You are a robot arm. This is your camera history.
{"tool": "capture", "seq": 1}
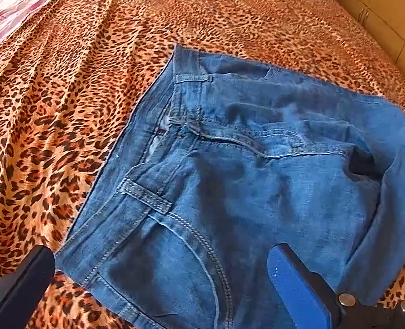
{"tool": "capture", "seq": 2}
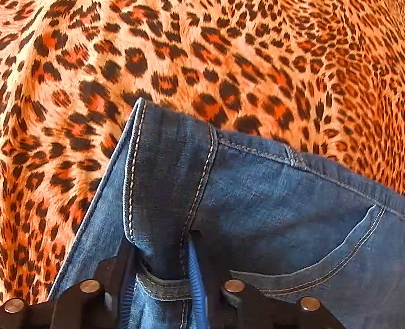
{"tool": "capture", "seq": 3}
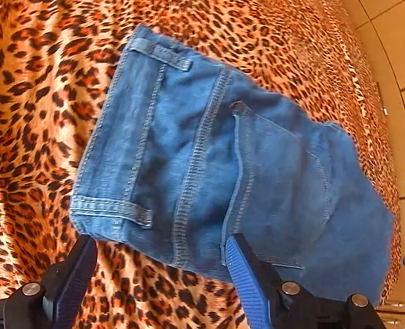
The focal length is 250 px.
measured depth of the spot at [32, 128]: 0.15m
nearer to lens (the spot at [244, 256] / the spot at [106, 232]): The spot at [244, 256]
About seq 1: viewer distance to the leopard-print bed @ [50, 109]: 0.31m
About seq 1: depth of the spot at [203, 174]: 0.24m
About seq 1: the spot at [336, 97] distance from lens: 0.36m
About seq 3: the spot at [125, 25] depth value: 0.21m
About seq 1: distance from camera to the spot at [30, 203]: 0.23m
